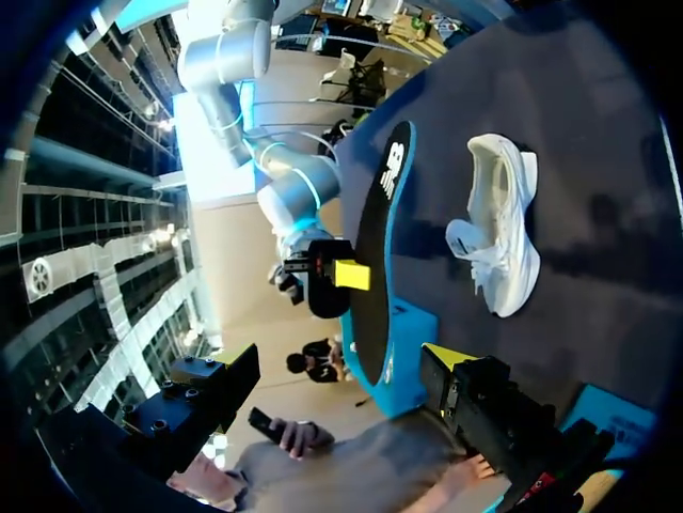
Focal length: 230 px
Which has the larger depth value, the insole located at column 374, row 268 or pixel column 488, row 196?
That's pixel column 488, row 196.
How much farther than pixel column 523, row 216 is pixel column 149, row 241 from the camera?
4.027 m behind.
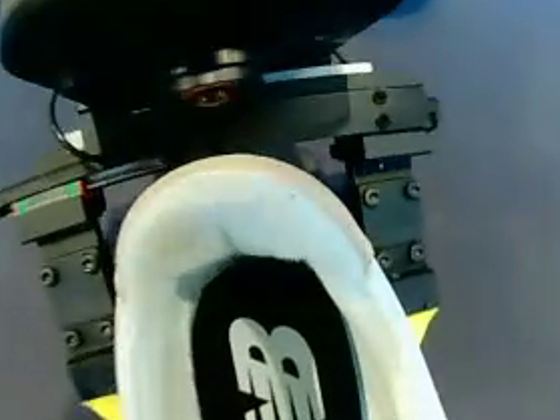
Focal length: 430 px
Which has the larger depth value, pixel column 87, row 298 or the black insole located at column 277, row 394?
That's the black insole located at column 277, row 394.
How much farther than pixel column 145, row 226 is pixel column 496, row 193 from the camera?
0.132 m behind.
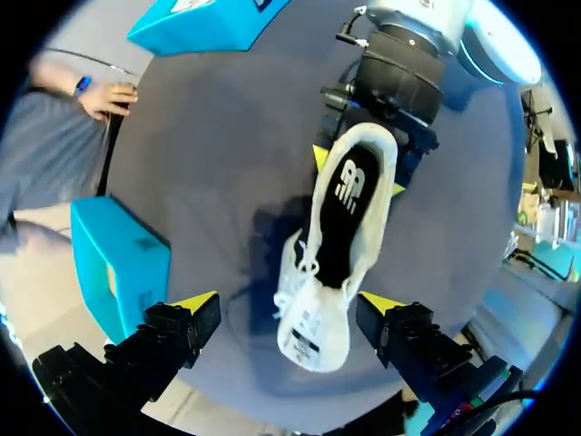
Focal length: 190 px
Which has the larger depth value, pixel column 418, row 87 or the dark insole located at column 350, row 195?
That's the dark insole located at column 350, row 195.
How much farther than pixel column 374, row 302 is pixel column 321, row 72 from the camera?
0.140 m behind.
